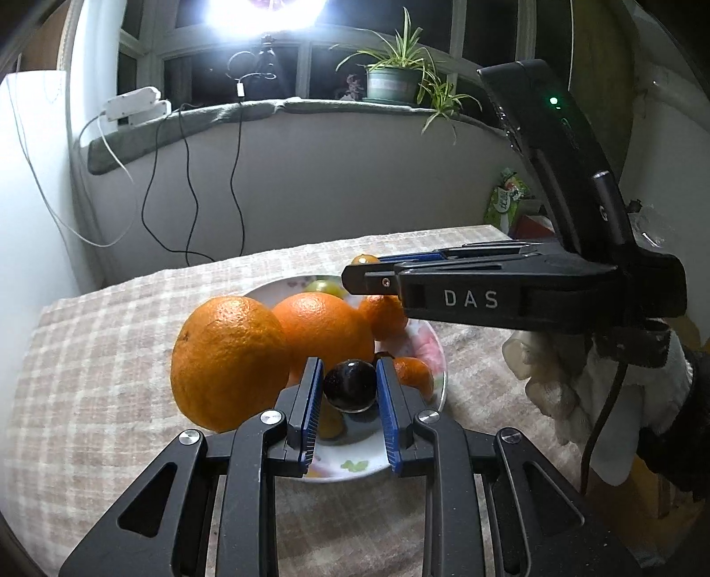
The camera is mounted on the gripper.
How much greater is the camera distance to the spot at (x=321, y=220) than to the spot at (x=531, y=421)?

46.8 cm

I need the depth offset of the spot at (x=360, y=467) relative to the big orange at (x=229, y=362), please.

2.4 cm

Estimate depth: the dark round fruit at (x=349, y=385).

11.2 cm

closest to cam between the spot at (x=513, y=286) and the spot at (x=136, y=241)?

the spot at (x=513, y=286)

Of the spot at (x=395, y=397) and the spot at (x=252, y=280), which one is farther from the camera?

the spot at (x=252, y=280)

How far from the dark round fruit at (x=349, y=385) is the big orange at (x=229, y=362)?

5.2 cm

